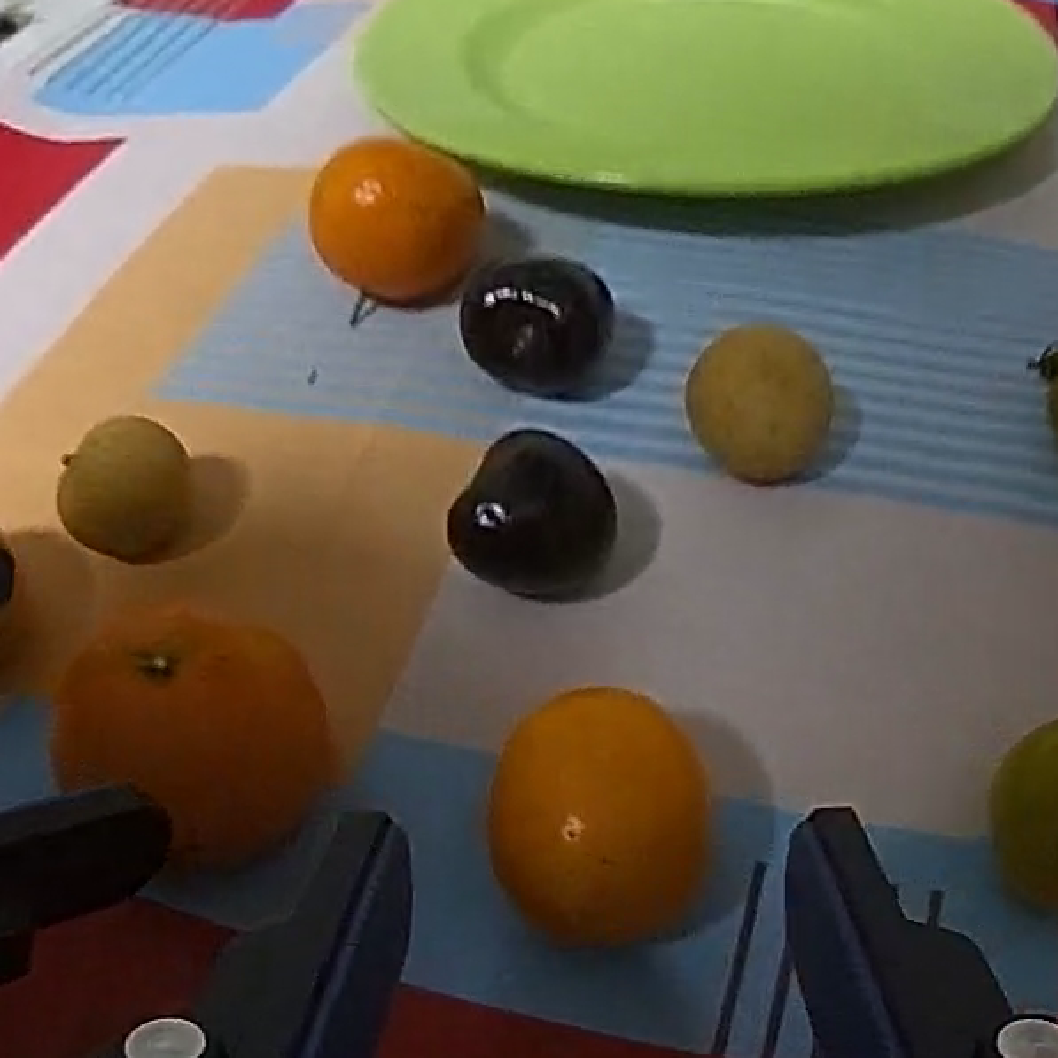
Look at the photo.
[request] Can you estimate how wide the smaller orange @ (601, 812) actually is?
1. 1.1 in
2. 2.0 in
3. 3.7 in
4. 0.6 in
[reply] 1
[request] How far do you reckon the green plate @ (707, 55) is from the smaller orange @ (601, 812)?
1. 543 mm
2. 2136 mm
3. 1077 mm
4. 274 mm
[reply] 4
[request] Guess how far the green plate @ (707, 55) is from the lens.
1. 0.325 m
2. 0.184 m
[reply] 1
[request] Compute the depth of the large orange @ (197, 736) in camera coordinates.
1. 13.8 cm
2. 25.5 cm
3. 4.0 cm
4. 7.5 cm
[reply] 1
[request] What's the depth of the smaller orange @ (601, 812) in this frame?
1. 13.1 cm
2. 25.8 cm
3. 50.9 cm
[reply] 1
